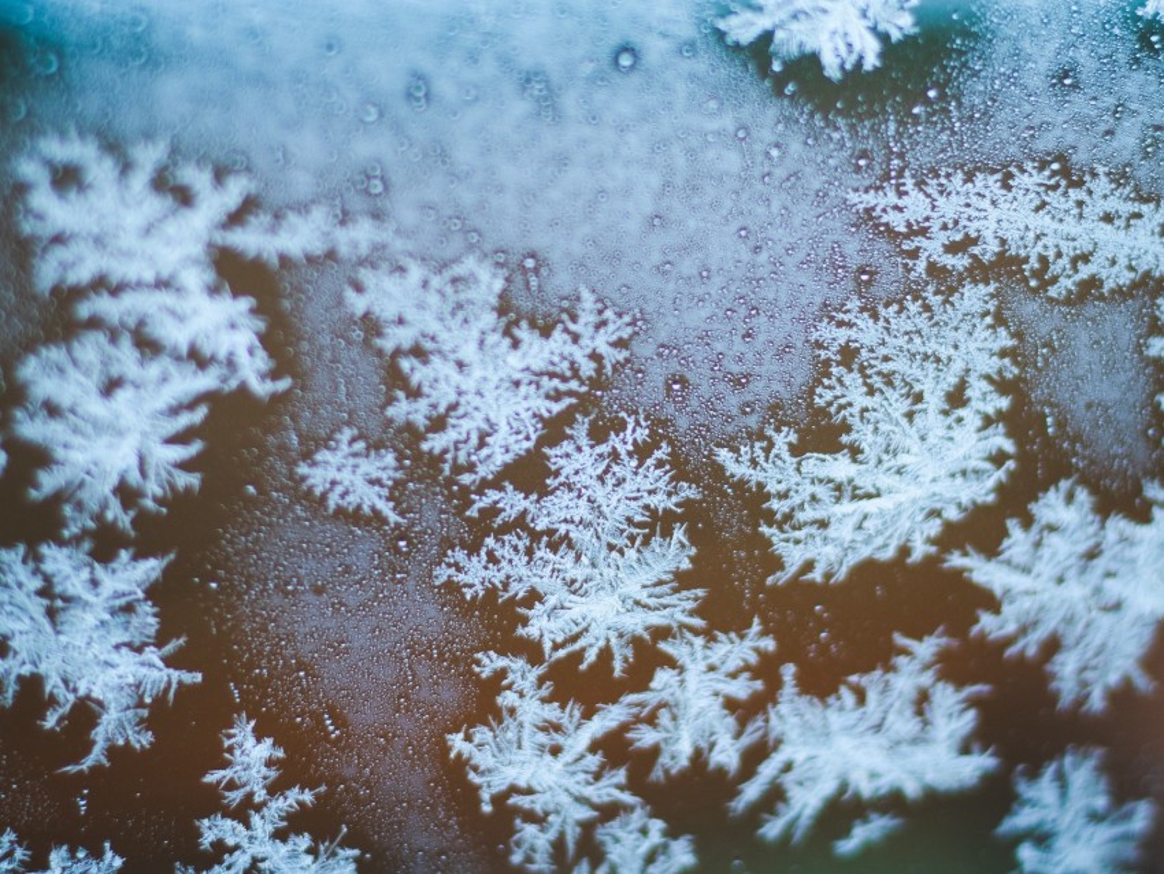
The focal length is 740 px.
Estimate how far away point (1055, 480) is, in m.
0.042
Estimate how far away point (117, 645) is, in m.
0.040
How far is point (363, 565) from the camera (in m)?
0.041
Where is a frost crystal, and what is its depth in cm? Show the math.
Pixel: (892, 437)
Edges: (782, 580), (990, 292)
Size in pixels = sqrt((990 - 782)^2 + (580 - 292)^2) = 355 px
Physical size ≈ 2.0 cm
Distance = focal length * physical size / size in pixels = 740 * 2.0 / 355 = 4.2 cm
